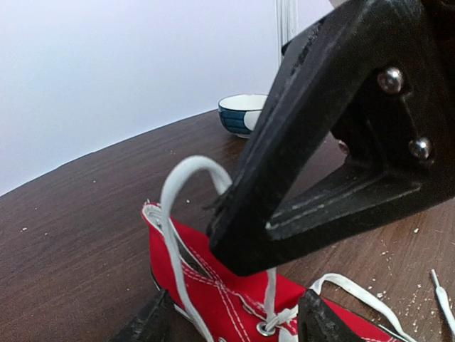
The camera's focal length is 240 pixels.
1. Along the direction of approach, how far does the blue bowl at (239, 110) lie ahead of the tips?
About 0.330m.
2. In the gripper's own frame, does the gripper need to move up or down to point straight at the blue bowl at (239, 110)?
Up.
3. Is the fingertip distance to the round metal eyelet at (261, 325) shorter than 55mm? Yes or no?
Yes.
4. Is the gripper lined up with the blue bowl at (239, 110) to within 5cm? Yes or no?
Yes.
